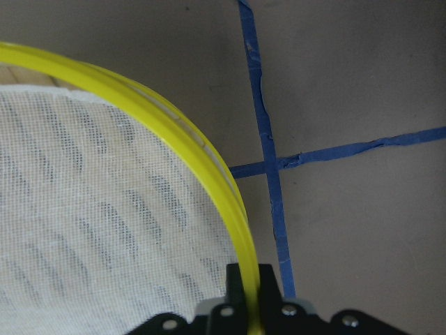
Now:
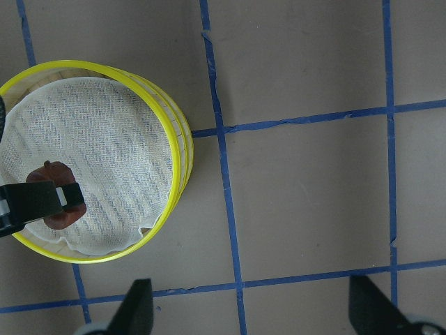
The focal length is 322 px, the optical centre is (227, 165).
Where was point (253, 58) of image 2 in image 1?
[325, 36]
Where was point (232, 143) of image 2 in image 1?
[292, 185]
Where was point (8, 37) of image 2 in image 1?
out of view
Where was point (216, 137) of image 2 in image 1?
[264, 176]
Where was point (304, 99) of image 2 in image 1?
[411, 103]
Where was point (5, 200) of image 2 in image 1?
moved
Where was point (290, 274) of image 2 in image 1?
out of view
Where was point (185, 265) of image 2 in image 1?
out of view
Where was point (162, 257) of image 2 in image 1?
out of view
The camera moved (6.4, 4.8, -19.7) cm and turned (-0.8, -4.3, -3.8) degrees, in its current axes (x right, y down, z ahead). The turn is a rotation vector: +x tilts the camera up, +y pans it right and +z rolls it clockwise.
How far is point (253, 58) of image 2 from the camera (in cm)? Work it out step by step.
In image 1: (325, 36)
Lens distortion: small
With the camera's turn undone = (325, 36) rotated by (0.8, 4.3, 3.8) degrees = (362, 35)
Parallax in x = 362 - 253 = 109 px
Pixels from centre = 362 - 227 = 135 px
Depth = (focal length × move right - pixels from centre × move ahead) / parallax = (322 × 6.4 - 135 × (-19.7)) / 109 = (2060.8 - (-2659.5)) / 109 = 4720.3 / 109 = 43.3 cm
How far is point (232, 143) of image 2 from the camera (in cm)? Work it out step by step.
In image 1: (292, 185)
Lens distortion: small
With the camera's turn undone = (292, 185) rotated by (0.8, 4.3, 3.8) degrees = (316, 186)
Parallax in x = 316 - 232 = 84 px
Pixels from centre = 316 - 227 = 89 px
Depth = (focal length × move right - pixels from centre × move ahead) / parallax = (322 × 6.4 - 89 × (-19.7)) / 84 = (2060.8 - (-1753.3)) / 84 = 3814.1 / 84 = 45.4 cm
